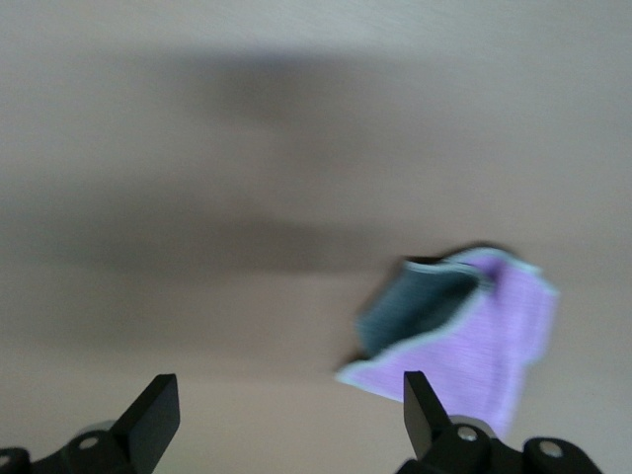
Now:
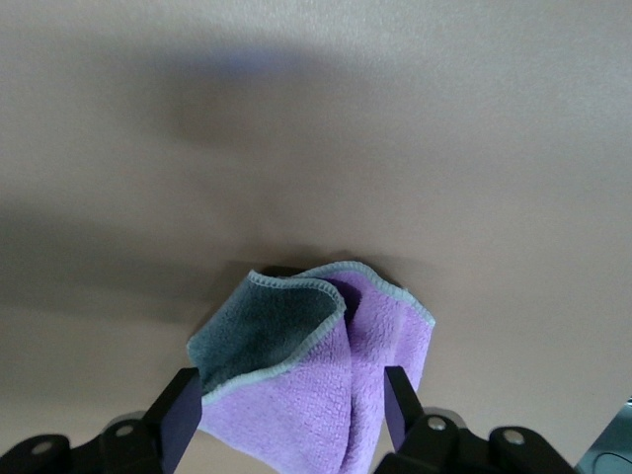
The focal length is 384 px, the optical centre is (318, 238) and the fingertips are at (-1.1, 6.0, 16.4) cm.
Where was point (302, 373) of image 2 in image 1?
[459, 333]
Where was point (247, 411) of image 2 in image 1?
[414, 367]
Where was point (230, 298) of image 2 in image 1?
[391, 284]
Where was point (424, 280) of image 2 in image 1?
[542, 256]
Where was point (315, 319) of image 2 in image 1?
[459, 293]
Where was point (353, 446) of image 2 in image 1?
[501, 391]
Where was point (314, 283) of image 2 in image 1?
[460, 268]
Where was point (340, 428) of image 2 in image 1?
[491, 374]
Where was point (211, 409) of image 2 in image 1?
[384, 369]
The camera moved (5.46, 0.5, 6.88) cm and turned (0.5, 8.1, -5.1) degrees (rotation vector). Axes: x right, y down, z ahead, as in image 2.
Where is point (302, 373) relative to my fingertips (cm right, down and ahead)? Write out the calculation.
In image 1: (459, 333)
Lens distortion: small
Corrected for the turn = (459, 333) rotated by (-0.5, -8.1, 5.1) degrees = (392, 342)
Shift in x = 392 - 302 = 90 px
Pixels from centre = 392 - 318 = 74 px
Depth = (focal length * move right - pixels from centre * move ahead) / shift = (384 * 5.46 - 74 * 6.88) / 90 = (2096.64 - 509.12) / 90 = 1587.52 / 90 = 17.6 cm
Right of the camera = (x - centre x) * depth / focal length = (302 - 318) * 17.6 / 384 = -0.7 cm
Down from the camera = (y - centre y) * depth / focal length = (373 - 238) * 17.6 / 384 = 6.2 cm
Offset = (right, down, depth) - fingertips = (-0.7, 6.2, 17.6) - (-1.1, 6.0, 16.4) = (0.4, 0.2, 1.2) cm
Would the fingertips close on that exact spot? maybe
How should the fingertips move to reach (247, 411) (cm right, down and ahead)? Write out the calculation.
In image 1: (414, 367)
Lens distortion: small
Corrected for the turn = (414, 367) rotated by (-0.5, -8.1, 5.1) degrees = (347, 373)
Shift in x = 347 - 247 = 100 px
Pixels from centre = 347 - 318 = 29 px
Depth = (focal length * move right - pixels from centre * move ahead) / shift = (384 * 5.46 - 29 * 6.88) / 100 = (2096.64 - 199.52) / 100 = 1897.12 / 100 = 19.0 cm
Right of the camera = (x - centre x) * depth / focal length = (247 - 318) * 19.0 / 384 = -3.5 cm
Down from the camera = (y - centre y) * depth / focal length = (411 - 238) * 19.0 / 384 = 8.6 cm
Offset = (right, down, depth) - fingertips = (-3.5, 8.6, 19.0) - (-1.1, 6.0, 16.4) = (-2.4, 2.6, 2.6) cm
Would the fingertips close on that exact spot? no
